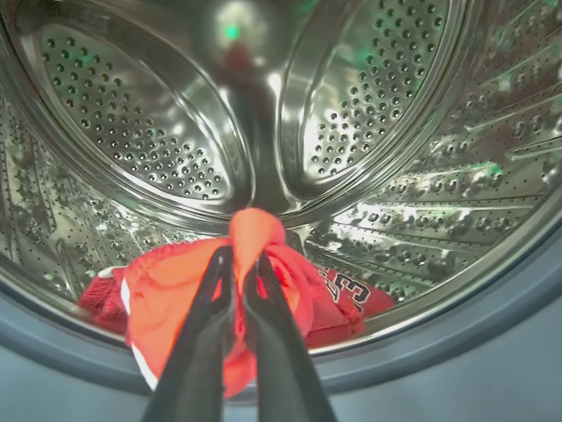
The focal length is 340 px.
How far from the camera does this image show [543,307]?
14.4cm

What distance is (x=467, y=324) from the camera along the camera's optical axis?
16.6cm

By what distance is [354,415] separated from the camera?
0.17 m

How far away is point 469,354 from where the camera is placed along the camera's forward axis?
16.0 centimetres

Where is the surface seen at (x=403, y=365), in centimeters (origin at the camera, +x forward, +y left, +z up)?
(17.6, -6.2, -7.9)

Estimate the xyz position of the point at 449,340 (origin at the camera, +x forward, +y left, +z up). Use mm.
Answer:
(169, -81, -62)

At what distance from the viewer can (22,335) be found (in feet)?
0.58

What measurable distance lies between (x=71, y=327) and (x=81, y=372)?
34 mm

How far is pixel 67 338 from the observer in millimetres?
197

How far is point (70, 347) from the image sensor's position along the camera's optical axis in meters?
0.19

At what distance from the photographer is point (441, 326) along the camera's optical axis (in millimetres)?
175

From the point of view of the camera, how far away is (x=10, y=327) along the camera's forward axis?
0.17 metres

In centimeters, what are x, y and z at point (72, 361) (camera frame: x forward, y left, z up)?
(18.7, 12.5, -9.1)
